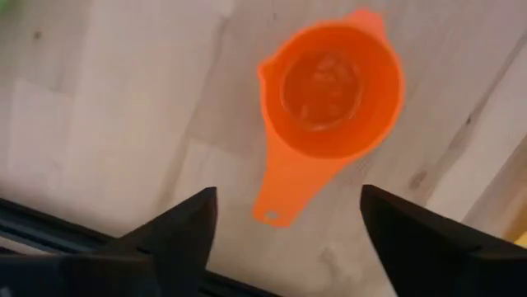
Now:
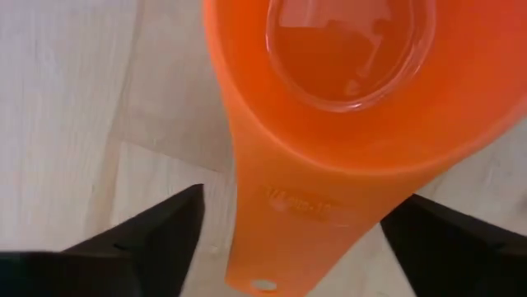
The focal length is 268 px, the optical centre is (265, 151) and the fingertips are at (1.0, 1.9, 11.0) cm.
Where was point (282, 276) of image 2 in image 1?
[280, 210]
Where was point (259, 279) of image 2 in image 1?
[269, 211]
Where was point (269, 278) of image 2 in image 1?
[274, 210]
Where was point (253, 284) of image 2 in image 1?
[265, 214]
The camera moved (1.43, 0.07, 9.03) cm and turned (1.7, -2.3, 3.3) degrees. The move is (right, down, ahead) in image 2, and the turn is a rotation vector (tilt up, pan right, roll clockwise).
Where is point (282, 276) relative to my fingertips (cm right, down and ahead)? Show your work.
Match in image 1: (280, 210)
Lens distortion: small
Without the rotation = (280, 210) rotated by (-1.7, 2.3, -3.3) degrees = (295, 217)
Shift in y = 217 - 276 = -59 px
Pixels from centre = 217 - 151 = 66 px
Depth = (focal length * move down - pixels from centre * move ahead) / shift = (268 * 0.07 - 66 * 9.03) / (-59) = (18.76 - 595.98) / (-59) = -577.22 / (-59) = 9.8 cm
Right of the camera = (x - centre x) * depth / focal length = (282 - 265) * 9.8 / 268 = 0.6 cm
Down from the camera = (y - centre y) * depth / focal length = (276 - 151) * 9.8 / 268 = 4.6 cm
From the fingertips = (right, down, depth) - fingertips = (0.6, 4.6, 9.8) - (1.0, 1.9, 11.0) = (-0.4, 2.7, -1.2) cm
Between the fingers? no
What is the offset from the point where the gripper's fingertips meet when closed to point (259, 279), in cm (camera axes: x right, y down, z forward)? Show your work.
Match in image 1: (269, 211)
Lens distortion: small
Without the rotation = (269, 211) rotated by (-1.7, 2.3, -3.3) degrees = (284, 219)
Shift in y = 219 - 279 = -60 px
Pixels from centre = 219 - 151 = 68 px
Depth = (focal length * move down - pixels from centre * move ahead) / shift = (268 * 0.07 - 68 * 9.03) / (-60) = (18.76 - 614.04) / (-60) = -595.28 / (-60) = 9.9 cm
Right of the camera = (x - centre x) * depth / focal length = (259 - 265) * 9.9 / 268 = -0.2 cm
Down from the camera = (y - centre y) * depth / focal length = (279 - 151) * 9.9 / 268 = 4.7 cm
From the fingertips = (right, down, depth) - fingertips = (-0.2, 4.7, 9.9) - (1.0, 1.9, 11.0) = (-1.2, 2.8, -1.1) cm
Between the fingers? no
